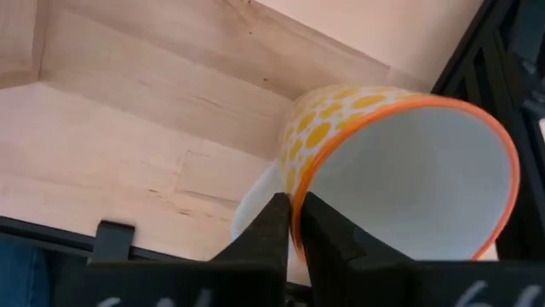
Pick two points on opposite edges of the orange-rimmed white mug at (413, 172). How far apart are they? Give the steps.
Physical size ~ 13.8 cm
Edges: (266, 171), (519, 173)
Apparent size = sqrt((519 - 266)**2 + (173 - 171)**2) = 253 px
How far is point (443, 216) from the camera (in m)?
0.125
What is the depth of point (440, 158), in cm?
12.4
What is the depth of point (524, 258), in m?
0.116
